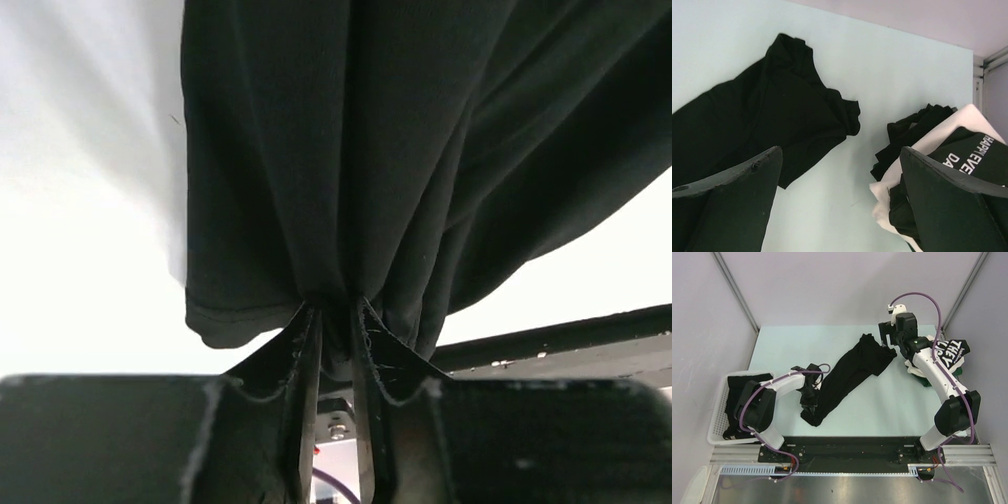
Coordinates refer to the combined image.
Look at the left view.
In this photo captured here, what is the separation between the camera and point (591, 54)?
9.7cm

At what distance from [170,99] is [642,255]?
0.199 metres

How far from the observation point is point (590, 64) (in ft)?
0.325

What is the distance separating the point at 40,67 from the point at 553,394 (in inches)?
4.54

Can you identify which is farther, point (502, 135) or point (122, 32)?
point (502, 135)

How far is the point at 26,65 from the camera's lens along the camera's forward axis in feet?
0.297

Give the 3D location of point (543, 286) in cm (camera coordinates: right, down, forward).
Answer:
(9.7, 1.5, 19.4)

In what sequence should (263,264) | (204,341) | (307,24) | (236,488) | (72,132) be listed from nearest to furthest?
(236,488) < (307,24) < (72,132) < (263,264) < (204,341)

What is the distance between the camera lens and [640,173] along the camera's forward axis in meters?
0.122

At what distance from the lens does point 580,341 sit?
0.261 m

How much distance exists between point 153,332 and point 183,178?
0.100m

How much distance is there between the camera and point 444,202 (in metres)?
0.125

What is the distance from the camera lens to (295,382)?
0.073 meters

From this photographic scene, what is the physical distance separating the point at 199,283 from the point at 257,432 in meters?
0.100

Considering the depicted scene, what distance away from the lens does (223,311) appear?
148 mm

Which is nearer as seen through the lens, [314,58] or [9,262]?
[314,58]

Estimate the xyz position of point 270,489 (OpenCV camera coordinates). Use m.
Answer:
(-0.010, 0.035, 0.060)
